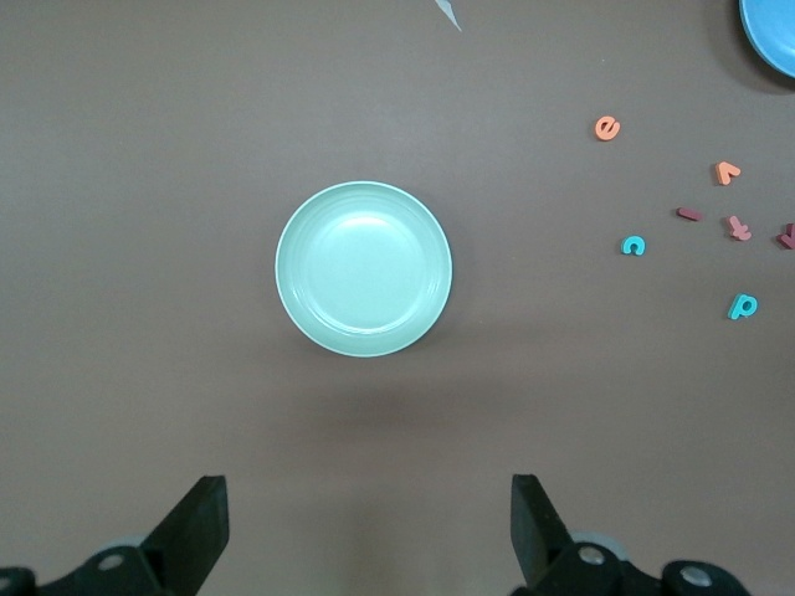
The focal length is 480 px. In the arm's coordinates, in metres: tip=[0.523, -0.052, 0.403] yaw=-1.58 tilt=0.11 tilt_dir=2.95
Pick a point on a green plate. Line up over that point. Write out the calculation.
Green plate: at (363, 253)
Spot straight below the gripper: (399, 289)
Offset right in the image ~ -0.040 m
Offset up in the image ~ 0.042 m
Image right, in the arm's axes = (cos(yaw), sin(yaw)) = (cos(-1.58), sin(-1.58)) = (-0.009, -1.000)
Image up, in the arm's axes = (-sin(yaw), cos(yaw)) = (1.000, -0.009)
Move = offset right * image right + offset up * image up = -0.040 * (-0.009, -1.000) + 0.042 * (1.000, -0.009) = (0.042, 0.040) m
New position = tip + move = (0.523, -0.052) + (0.042, 0.040) = (0.565, -0.012) m
Length of the move = sqrt(0.042**2 + 0.040**2) = 0.058 m
Lined up already (within 0.02 m)? 0.058 >= 0.02, so no
